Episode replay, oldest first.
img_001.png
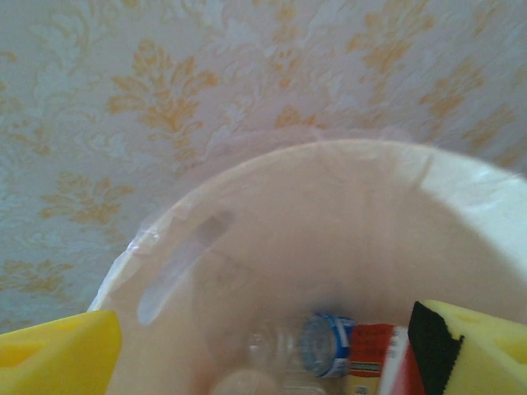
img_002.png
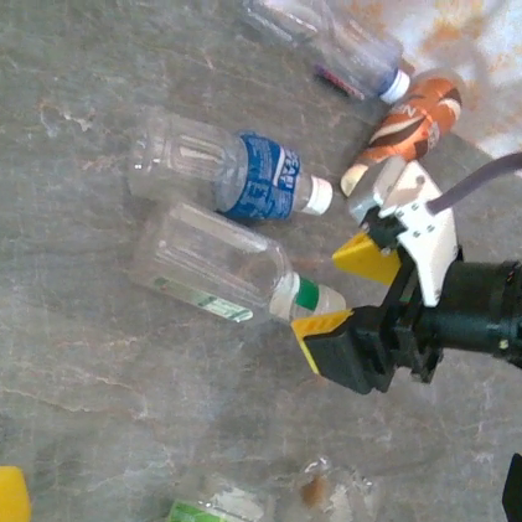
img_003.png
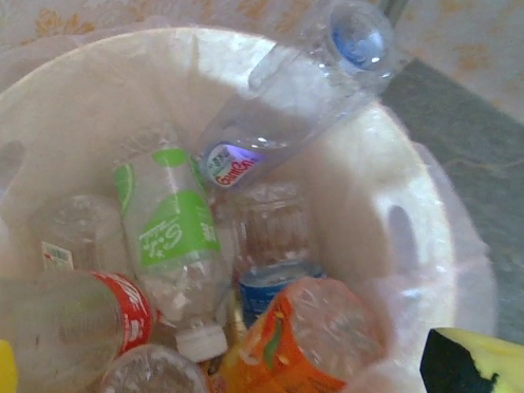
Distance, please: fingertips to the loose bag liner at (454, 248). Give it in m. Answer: about 0.155 meters
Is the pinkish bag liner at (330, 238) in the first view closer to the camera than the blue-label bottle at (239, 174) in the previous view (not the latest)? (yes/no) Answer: yes
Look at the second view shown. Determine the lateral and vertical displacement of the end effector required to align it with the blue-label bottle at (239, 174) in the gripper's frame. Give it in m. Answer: left 0.019 meters, then up 0.000 meters
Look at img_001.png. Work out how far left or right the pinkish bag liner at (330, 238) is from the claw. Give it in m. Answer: right 0.054 meters
